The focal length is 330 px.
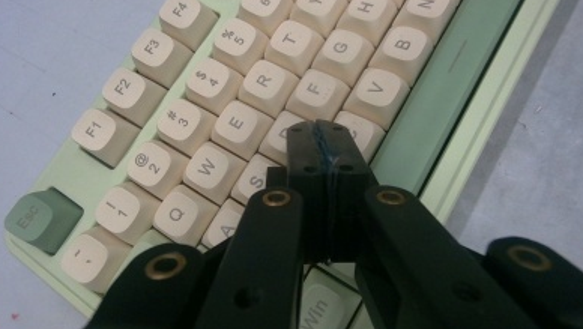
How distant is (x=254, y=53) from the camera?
124 mm

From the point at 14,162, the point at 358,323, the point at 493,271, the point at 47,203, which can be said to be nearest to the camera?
the point at 493,271

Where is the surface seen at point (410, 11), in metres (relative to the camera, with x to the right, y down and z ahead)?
(0.043, -0.055, 0.116)

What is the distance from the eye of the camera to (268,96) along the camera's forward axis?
118 millimetres

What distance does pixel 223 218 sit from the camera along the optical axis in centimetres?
10.8

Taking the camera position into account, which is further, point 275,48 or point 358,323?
point 275,48

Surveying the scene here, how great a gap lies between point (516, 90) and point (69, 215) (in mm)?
178

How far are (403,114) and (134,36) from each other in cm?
15.8

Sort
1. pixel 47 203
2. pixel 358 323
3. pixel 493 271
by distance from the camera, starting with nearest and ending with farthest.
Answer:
pixel 493 271 < pixel 358 323 < pixel 47 203

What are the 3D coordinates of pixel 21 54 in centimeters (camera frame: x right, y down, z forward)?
(-16.6, -6.7, 20.4)

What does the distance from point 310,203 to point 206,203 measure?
0.149 feet

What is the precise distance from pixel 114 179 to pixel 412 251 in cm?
11.1

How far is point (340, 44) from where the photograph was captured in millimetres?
118

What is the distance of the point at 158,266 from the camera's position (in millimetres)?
62

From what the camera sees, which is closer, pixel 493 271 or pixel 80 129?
pixel 493 271

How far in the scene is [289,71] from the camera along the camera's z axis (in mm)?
121

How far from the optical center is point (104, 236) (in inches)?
4.47

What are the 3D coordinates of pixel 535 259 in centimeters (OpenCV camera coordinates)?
(4.6, 1.8, 6.0)

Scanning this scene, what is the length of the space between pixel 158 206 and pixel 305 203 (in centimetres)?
6.1

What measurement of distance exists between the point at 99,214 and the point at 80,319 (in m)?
0.063

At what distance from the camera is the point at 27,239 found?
0.375 ft

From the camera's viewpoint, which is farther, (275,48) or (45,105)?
(45,105)

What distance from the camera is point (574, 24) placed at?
0.131m
